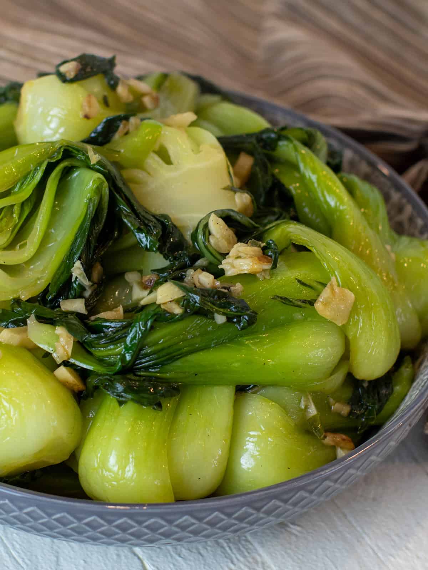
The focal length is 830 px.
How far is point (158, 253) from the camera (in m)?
0.269
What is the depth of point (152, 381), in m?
0.248
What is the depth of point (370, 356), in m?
0.258
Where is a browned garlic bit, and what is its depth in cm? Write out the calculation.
Position in the image: (246, 262)
Endpoints: (223, 259), (271, 264)
Span in the image = √((271 − 223)² + (264 − 259)²) = 48 px
True span ≈ 1.5 cm
Depth = focal length × true span ÷ span in the image = 830 × 1.5 ÷ 48 = 25.9 cm
